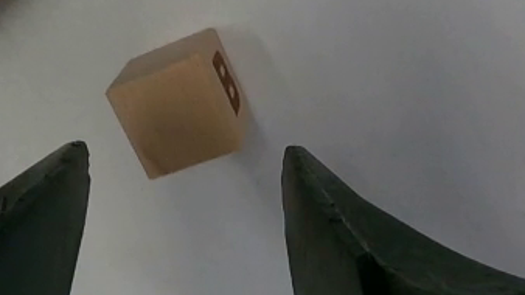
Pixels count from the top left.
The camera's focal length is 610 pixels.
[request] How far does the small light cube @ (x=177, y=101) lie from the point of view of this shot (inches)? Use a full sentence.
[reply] The distance between the camera and the small light cube @ (x=177, y=101) comes out to 6.6 in.
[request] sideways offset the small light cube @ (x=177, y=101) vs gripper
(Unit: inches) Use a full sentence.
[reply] The lateral shift required before the jaws line up with the small light cube @ (x=177, y=101) is 0.1 in to the left.
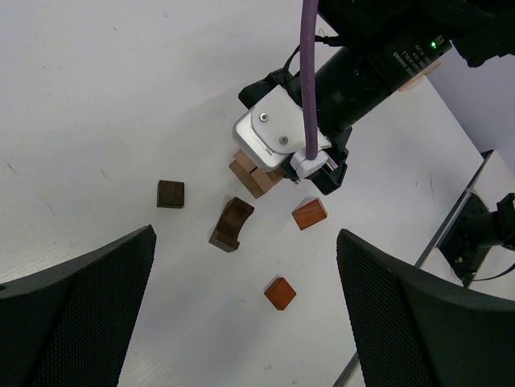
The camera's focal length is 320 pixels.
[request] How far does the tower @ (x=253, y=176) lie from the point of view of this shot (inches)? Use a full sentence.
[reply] The distance between the camera and the tower @ (x=253, y=176) comes out to 16.0 in.
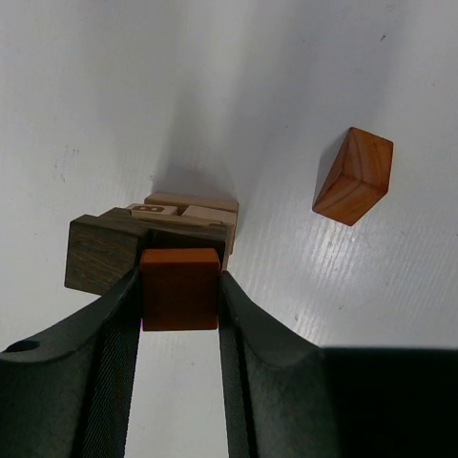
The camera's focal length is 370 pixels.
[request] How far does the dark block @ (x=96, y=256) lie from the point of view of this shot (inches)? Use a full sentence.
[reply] The distance between the camera and the dark block @ (x=96, y=256) comes out to 6.0 in.
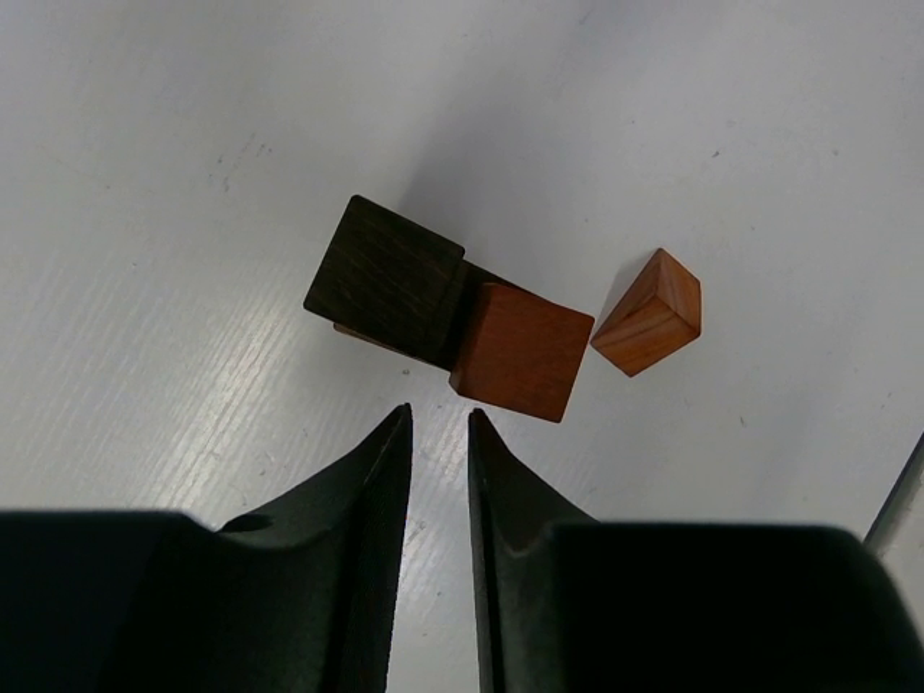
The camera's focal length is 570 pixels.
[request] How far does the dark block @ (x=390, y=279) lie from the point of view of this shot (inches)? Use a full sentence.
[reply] The distance between the camera and the dark block @ (x=390, y=279) comes out to 5.3 in.
